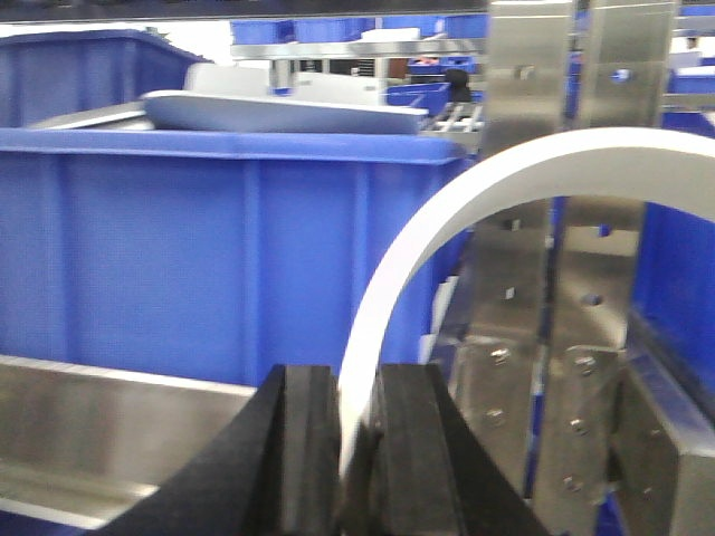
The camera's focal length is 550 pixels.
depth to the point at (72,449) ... 36.9 centimeters
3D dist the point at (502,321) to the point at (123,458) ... 26.7 centimeters
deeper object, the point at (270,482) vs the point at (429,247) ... the point at (429,247)
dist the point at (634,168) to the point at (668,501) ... 26.7 centimeters
